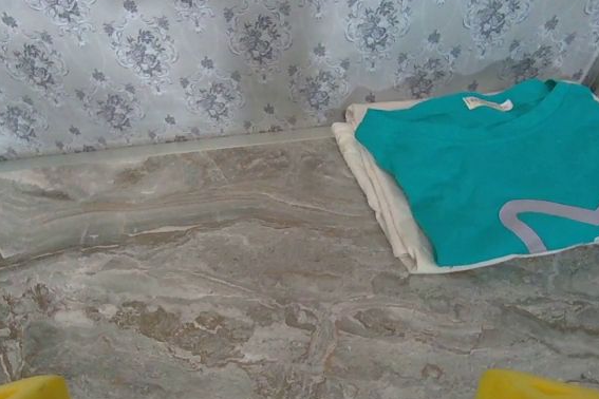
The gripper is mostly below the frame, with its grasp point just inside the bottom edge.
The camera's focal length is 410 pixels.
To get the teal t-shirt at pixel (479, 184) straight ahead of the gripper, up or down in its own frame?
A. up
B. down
B
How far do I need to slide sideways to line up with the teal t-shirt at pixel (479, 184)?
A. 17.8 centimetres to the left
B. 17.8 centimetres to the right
B
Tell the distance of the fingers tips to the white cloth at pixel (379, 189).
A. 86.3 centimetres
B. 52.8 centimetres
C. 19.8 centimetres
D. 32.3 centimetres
D
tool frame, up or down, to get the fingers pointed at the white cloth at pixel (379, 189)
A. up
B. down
B
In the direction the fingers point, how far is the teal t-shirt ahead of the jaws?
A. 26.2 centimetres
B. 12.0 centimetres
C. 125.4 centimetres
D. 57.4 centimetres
A
